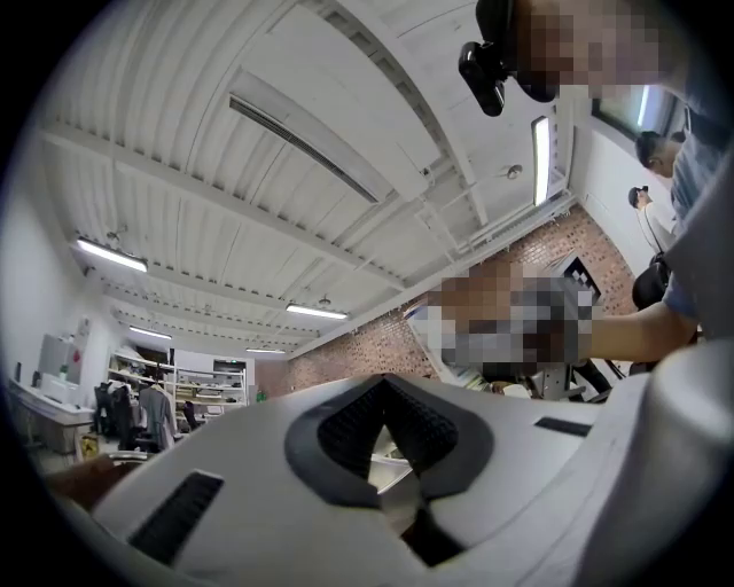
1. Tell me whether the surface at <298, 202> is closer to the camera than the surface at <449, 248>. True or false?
True
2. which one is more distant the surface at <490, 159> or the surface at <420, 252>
The surface at <420, 252>
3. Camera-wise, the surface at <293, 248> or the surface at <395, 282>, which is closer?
The surface at <293, 248>
